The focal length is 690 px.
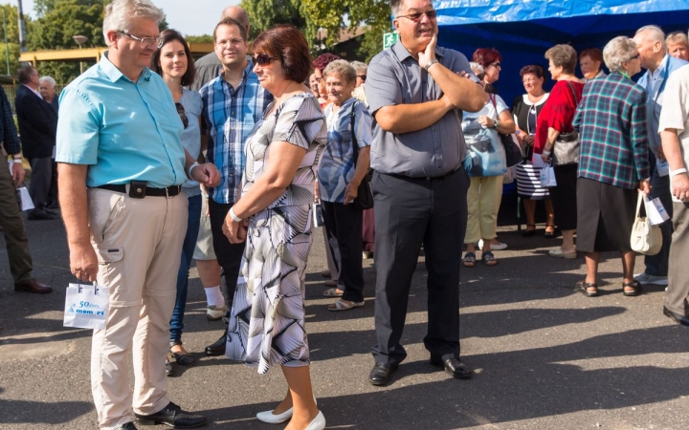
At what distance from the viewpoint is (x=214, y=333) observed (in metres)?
4.98

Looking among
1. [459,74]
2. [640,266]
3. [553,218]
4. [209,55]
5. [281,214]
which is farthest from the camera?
[553,218]

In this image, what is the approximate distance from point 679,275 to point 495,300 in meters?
1.37

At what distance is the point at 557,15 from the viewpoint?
6.97 metres

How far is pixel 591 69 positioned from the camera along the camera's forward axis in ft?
22.7

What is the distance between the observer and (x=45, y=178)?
10.2 metres

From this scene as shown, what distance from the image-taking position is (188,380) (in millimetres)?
4117

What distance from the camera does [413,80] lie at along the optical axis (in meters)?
3.83

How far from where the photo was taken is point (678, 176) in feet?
15.1

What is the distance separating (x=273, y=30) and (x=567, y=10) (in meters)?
4.64

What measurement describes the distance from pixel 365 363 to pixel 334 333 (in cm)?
63

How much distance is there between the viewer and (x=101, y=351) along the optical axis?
3.16 meters

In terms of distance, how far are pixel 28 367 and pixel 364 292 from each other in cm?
270

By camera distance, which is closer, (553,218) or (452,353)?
(452,353)

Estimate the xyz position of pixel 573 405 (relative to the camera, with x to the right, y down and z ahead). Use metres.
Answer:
(1.20, 1.00, 3.61)

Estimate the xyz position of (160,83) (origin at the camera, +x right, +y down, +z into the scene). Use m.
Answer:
(-0.92, -0.66, 3.45)

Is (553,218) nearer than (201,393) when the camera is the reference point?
No

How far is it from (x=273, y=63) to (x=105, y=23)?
0.77 metres

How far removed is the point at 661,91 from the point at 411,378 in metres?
3.44

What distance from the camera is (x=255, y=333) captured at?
3.23m

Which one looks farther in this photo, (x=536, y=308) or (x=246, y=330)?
(x=536, y=308)

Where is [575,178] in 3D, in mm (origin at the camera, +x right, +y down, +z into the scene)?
(2402, -383, 7160)

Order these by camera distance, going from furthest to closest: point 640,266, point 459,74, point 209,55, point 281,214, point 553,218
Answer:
point 553,218, point 640,266, point 209,55, point 459,74, point 281,214
